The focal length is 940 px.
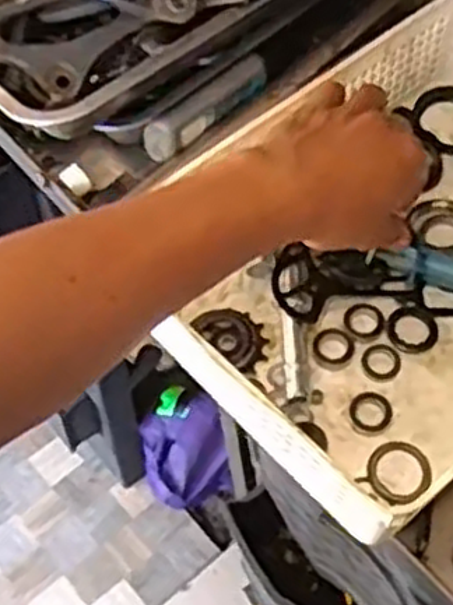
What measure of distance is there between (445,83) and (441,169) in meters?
0.081

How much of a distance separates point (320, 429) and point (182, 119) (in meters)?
0.259

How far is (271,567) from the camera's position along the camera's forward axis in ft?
2.928

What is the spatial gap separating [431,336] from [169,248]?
0.235 meters

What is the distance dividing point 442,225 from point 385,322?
3.43 inches

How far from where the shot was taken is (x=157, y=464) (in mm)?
1283

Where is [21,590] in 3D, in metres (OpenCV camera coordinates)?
(-0.301, 0.428, 1.421)

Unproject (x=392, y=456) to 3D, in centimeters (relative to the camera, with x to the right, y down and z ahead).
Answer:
(10.2, 9.4, 56.4)

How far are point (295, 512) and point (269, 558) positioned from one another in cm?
12.5

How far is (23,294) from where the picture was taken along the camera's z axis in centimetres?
39.6

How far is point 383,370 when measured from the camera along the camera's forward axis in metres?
0.591

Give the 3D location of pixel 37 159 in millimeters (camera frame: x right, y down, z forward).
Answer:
(-147, -112, 759)

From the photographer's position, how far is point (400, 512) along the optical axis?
542mm

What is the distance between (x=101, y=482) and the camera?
1.490 m

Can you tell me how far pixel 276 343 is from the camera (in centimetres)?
60.3

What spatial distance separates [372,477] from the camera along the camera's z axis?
555mm

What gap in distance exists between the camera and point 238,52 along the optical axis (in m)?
0.737

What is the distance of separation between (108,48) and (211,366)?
0.272 metres
